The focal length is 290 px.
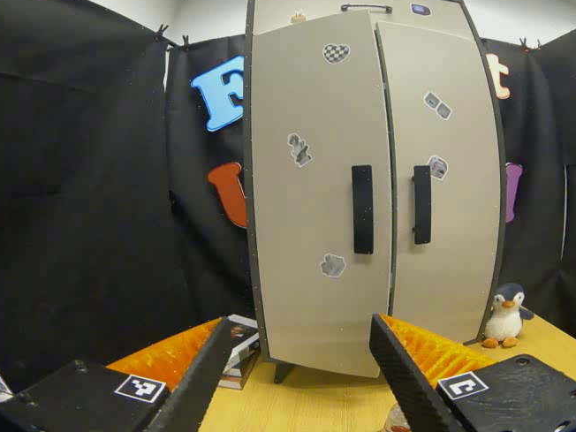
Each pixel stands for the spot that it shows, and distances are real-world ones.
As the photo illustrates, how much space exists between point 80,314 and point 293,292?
0.702 m

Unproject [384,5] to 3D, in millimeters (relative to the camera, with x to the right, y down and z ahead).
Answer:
(200, -494, 406)

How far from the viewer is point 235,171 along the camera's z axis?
3.438ft

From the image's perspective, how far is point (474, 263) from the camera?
18.18 inches

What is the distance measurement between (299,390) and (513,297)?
0.626 m

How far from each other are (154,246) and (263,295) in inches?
25.28

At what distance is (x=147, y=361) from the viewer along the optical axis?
9.5 cm

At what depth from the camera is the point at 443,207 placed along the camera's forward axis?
43.8 cm

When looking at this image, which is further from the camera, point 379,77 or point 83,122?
point 83,122

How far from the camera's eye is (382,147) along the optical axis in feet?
1.311

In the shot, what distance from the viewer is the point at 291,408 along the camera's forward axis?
0.517 meters

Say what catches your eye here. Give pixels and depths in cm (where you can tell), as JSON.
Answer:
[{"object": "wooden table", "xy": [301, 421]}, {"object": "penguin toy", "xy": [505, 315], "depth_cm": 57.3}, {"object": "cabinet", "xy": [372, 174], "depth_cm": 40.8}]

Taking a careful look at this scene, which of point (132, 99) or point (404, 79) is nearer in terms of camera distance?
point (404, 79)

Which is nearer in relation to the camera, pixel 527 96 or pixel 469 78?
pixel 469 78

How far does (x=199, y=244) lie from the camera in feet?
3.637

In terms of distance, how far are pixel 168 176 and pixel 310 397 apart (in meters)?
1.003

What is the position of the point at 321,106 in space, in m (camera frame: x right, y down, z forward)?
(0.053, -0.200, 0.422)

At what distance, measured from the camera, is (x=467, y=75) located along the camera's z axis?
0.388m
